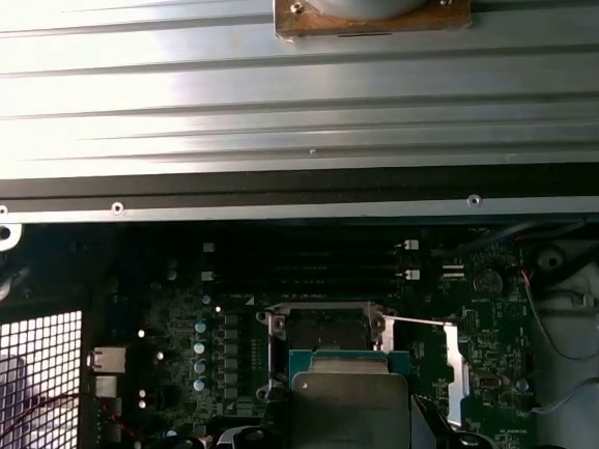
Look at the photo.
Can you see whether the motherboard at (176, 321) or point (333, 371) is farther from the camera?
The motherboard at (176, 321)
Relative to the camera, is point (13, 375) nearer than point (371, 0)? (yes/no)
Yes
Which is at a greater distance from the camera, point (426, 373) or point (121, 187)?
Point (426, 373)
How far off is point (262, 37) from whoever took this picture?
13.5 in
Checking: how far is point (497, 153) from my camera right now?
12.6 in
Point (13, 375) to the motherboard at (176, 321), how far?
4.2 in
